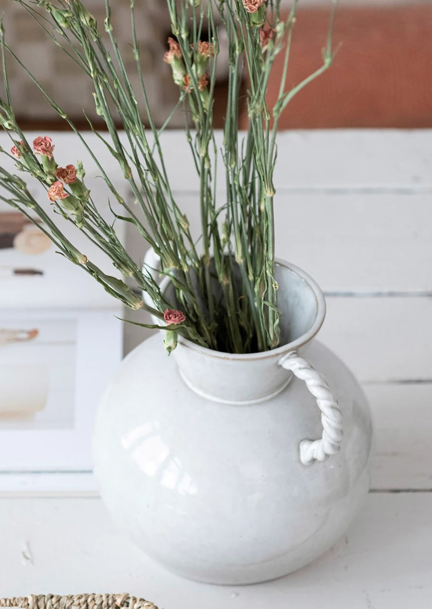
farther target (the surface at column 256, row 74, the white ceramic vase): white ceramic vase
additional distance the surface at column 32, row 516 beyond the vase rim @ column 279, row 348 (cm): 20.0
the twisted rope handle @ column 324, row 407 distance from lens (cm): 71.9
